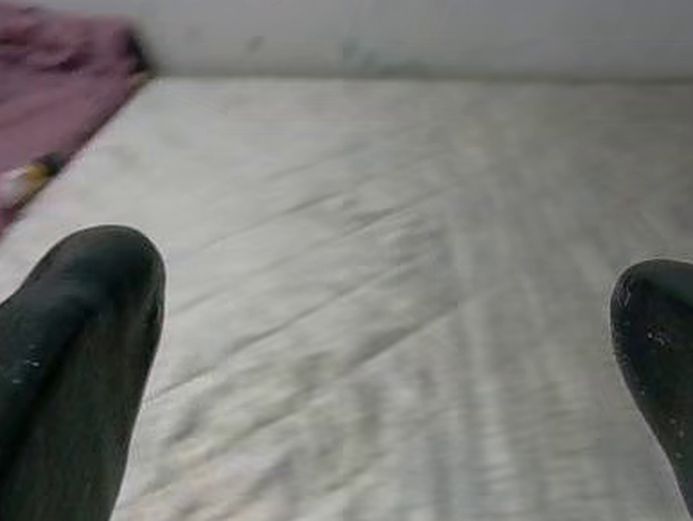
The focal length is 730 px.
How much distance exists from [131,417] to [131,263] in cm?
2.0

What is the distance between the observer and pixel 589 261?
0.847 metres

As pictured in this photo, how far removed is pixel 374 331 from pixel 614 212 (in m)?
0.408

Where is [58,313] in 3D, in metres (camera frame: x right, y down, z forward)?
(-0.030, 0.005, 0.075)

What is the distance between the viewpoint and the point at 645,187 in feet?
3.316

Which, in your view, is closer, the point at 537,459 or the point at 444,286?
the point at 537,459

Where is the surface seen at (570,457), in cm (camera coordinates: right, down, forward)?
(18.1, 15.9, 59.7)

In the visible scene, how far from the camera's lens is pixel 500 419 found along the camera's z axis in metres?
0.633

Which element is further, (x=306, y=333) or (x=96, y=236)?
(x=306, y=333)

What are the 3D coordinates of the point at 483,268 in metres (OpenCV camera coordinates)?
(0.156, 0.009, 0.833)

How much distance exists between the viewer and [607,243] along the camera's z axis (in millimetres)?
882

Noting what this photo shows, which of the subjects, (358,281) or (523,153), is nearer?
(358,281)

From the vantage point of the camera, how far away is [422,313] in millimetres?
760

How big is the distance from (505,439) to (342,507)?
0.153m

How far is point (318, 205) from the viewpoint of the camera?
0.956 m

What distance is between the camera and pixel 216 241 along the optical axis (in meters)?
0.881

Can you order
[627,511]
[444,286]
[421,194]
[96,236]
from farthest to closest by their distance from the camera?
[421,194] > [444,286] > [627,511] > [96,236]

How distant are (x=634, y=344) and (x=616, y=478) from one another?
1.761ft

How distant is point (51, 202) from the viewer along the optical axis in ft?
3.169

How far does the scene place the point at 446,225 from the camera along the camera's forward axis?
3.007ft

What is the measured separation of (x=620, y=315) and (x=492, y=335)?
2.110 feet

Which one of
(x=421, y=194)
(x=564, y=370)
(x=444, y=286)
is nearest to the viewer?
(x=564, y=370)

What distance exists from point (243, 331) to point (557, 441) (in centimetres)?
31.7
